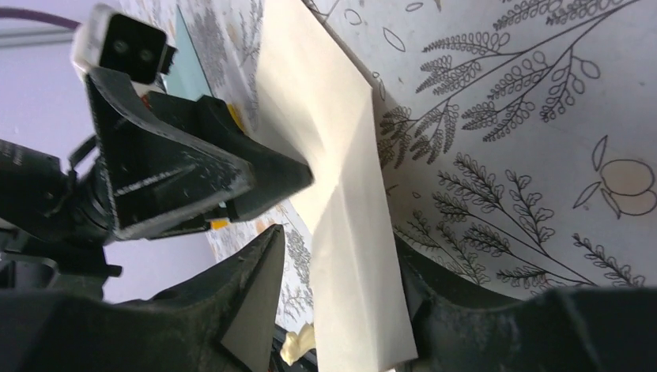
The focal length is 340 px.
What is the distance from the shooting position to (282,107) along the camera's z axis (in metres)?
0.212

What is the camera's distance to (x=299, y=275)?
0.293m

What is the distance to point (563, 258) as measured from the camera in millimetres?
94

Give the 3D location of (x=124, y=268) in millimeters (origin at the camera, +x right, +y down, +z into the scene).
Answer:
(-459, 185, 762)

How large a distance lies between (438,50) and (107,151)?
0.579 feet

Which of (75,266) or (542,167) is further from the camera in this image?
(75,266)

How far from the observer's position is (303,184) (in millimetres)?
207

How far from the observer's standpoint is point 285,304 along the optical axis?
1.189 ft

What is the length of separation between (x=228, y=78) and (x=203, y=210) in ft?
0.503

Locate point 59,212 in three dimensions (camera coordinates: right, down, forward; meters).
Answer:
(-0.195, 0.019, 0.246)

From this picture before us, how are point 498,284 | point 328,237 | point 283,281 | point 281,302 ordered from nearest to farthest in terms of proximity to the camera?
point 498,284 → point 328,237 → point 283,281 → point 281,302

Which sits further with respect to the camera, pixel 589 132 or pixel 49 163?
pixel 49 163

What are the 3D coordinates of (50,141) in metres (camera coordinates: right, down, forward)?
(-0.609, -0.097, 0.743)

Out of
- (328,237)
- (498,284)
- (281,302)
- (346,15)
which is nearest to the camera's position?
(498,284)

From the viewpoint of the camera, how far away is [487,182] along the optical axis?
10.7 cm

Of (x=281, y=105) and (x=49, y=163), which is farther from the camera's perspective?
(x=49, y=163)

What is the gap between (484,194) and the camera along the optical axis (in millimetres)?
109

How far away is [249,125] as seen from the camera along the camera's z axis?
0.915 ft

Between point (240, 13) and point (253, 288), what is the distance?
7.77 inches

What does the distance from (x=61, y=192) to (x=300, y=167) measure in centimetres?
17.6

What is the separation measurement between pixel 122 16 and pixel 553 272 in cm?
27.5

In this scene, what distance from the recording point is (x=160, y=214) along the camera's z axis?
0.605 feet

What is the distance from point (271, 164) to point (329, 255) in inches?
2.91
